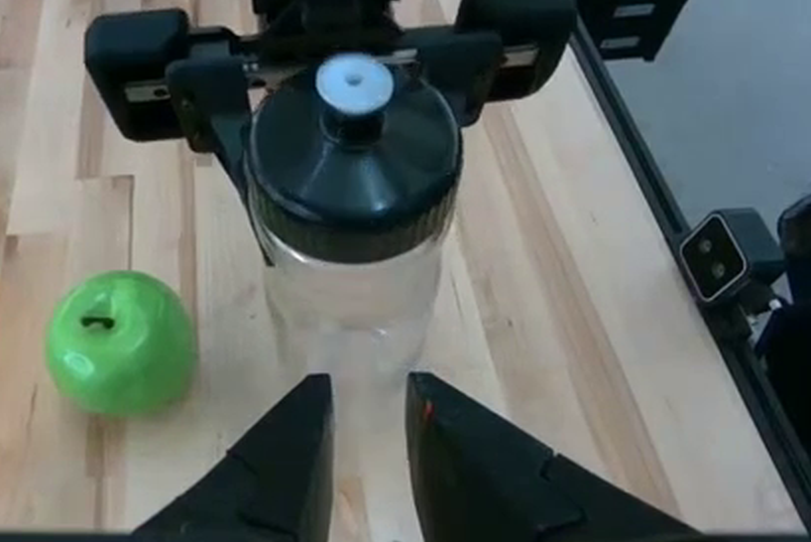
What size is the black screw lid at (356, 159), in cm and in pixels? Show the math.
Physical size ≈ 6.3 cm
Edge pixels: (251, 139), (457, 180)
Size in pixels = √((457 − 251)² + (180 − 139)²) = 210 px
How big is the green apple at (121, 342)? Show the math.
Physical size ≈ 7.6 cm
Edge pixels: (46, 342), (195, 342)
Size in pixels = 195 − 46 = 149 px
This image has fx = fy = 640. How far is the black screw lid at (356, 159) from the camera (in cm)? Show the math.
Distance = focal length × physical size / size in pixels = 640 × 6.3 / 210 = 19.2 cm
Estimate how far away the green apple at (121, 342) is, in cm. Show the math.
Distance = focal length × physical size / size in pixels = 640 × 7.6 / 149 = 32.6 cm
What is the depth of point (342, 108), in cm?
17.8
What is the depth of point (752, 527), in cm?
33.9
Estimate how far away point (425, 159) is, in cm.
18.9
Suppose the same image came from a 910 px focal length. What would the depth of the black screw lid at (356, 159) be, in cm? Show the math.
Distance = focal length × physical size / size in pixels = 910 × 6.3 / 210 = 27.3 cm
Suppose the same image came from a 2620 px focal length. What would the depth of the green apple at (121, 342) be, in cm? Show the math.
Distance = focal length × physical size / size in pixels = 2620 × 7.6 / 149 = 133.6 cm
